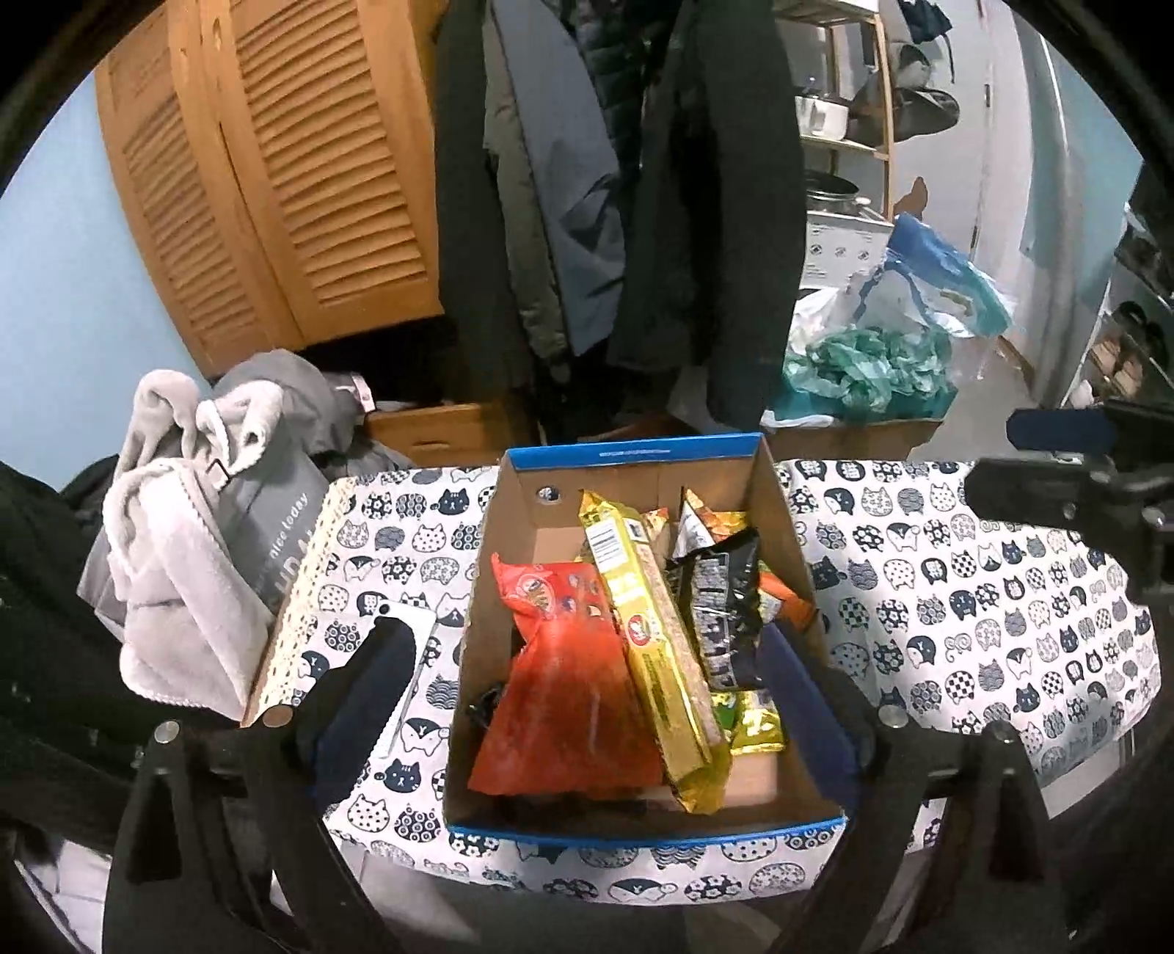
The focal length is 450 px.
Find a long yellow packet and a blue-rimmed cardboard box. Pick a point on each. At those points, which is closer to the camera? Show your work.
Long yellow packet: at (653, 646), depth ≈ 25.2 cm
Blue-rimmed cardboard box: at (631, 449), depth ≈ 37.9 cm
Compare the depths: 25.2 < 37.9
Closer to the camera: long yellow packet
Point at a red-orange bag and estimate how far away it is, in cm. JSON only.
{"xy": [569, 675], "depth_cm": 21.7}
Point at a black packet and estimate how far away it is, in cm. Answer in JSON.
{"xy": [723, 602], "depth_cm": 26.5}
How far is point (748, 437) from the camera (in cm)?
36.1
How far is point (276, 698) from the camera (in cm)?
35.3
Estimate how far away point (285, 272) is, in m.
0.618
